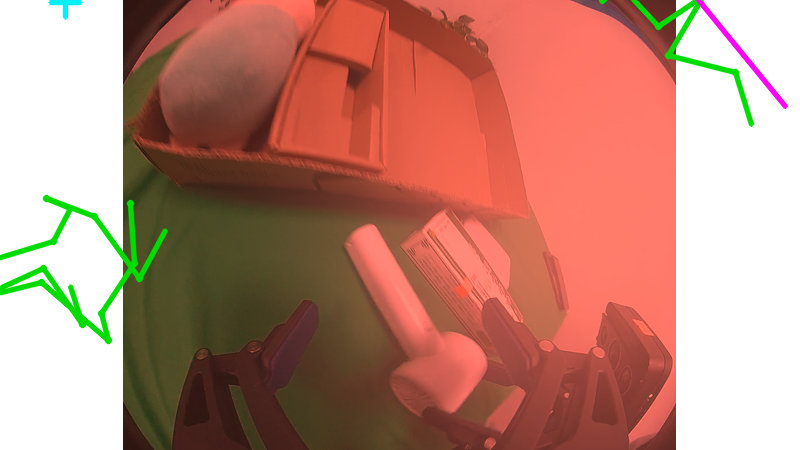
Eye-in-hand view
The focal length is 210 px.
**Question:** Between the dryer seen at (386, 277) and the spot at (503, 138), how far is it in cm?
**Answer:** They're about 33.3 centimetres apart.

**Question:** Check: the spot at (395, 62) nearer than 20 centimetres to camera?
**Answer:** no

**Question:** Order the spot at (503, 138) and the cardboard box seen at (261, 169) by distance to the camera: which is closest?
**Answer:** The cardboard box seen at (261, 169) is closest.

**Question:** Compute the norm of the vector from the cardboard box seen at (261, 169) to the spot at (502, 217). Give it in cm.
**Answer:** 31.7 centimetres or so.

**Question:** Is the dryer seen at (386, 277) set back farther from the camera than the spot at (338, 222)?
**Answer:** no

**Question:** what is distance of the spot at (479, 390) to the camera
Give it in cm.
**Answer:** Approximately 17.5 centimetres.

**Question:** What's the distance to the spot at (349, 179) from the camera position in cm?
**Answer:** It's 14.3 centimetres away.

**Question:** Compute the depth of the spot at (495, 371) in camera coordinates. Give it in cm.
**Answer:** That's 13.4 centimetres.

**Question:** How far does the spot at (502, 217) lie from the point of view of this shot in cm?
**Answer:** 30.7 centimetres, roughly.

